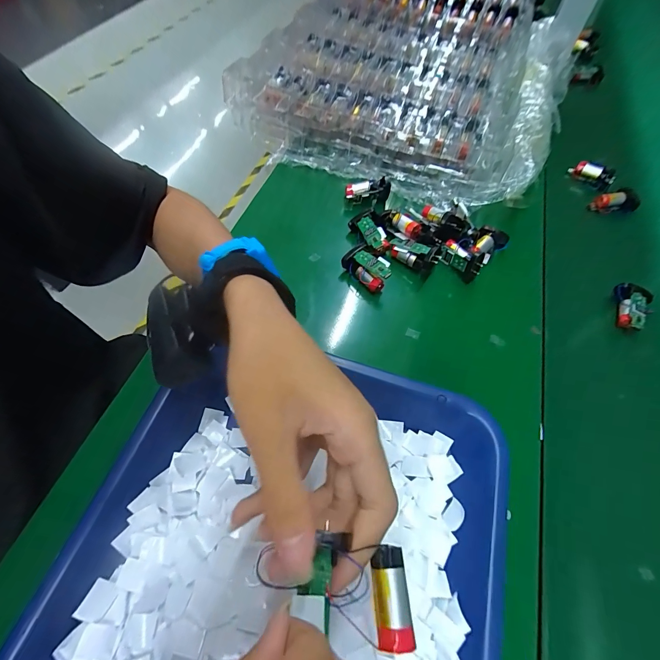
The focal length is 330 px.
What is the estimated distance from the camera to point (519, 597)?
0.426 metres

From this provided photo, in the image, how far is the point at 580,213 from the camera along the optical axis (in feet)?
1.404

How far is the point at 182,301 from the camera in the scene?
0.204m

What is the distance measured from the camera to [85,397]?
0.893 ft

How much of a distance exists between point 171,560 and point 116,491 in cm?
6.2

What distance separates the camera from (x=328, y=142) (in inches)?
15.75

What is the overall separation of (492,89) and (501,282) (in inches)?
10.73

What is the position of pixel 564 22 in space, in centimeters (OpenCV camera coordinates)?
(34.1, -44.8, 48.1)

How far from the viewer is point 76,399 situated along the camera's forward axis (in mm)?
267

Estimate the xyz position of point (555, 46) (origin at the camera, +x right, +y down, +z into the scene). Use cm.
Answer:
(33.0, -41.5, 48.5)

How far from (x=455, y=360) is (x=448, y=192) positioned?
8.07 inches

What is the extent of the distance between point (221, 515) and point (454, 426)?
0.180m

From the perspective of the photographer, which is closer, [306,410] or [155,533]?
[306,410]

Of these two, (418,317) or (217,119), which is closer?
(418,317)

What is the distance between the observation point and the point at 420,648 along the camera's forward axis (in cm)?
19.0

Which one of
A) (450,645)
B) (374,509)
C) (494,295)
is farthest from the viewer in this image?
(494,295)

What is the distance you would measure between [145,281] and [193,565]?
0.369 metres

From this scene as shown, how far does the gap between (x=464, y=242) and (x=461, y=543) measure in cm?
27.5

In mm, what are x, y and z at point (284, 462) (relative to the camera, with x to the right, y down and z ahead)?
(-20, 58, 145)

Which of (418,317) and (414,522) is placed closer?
(414,522)

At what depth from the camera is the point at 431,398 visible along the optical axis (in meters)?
0.252

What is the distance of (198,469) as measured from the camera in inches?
9.39

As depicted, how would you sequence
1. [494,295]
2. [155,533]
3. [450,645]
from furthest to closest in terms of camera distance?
[494,295], [155,533], [450,645]
